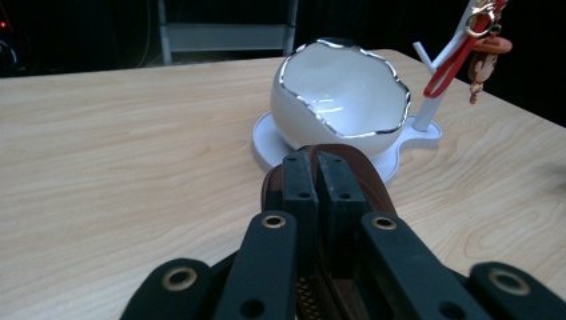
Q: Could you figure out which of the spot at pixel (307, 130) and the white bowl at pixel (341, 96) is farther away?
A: the white bowl at pixel (341, 96)
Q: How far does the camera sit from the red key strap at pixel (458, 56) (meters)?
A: 0.304 m
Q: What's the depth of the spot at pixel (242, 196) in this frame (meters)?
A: 0.271 m
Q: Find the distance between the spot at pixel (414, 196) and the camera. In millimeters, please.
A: 300 mm
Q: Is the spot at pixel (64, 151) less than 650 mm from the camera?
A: yep
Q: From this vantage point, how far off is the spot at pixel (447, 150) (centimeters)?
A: 37.9 cm
